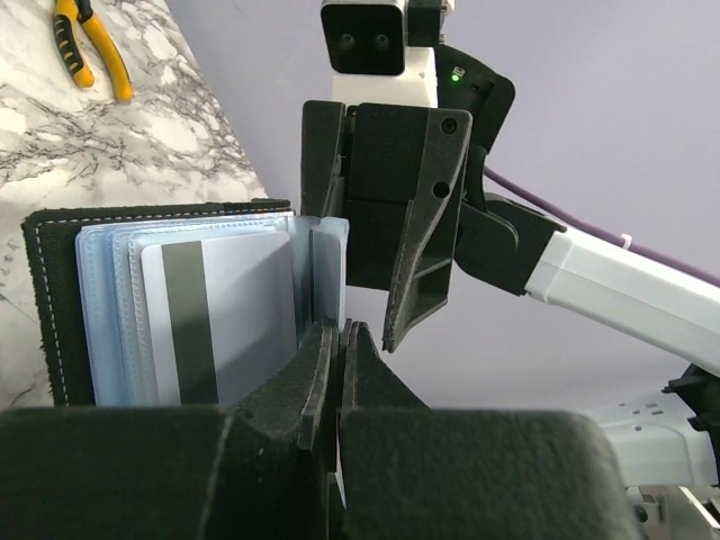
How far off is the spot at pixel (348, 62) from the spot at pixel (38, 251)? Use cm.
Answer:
17.4 cm
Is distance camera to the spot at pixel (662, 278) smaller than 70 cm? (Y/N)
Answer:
Y
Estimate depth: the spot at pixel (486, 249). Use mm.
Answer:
301 mm
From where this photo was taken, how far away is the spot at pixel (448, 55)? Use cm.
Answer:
27.7 cm
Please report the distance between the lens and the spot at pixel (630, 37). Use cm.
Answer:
49.9 cm
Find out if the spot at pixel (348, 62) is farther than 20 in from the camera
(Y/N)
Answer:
N
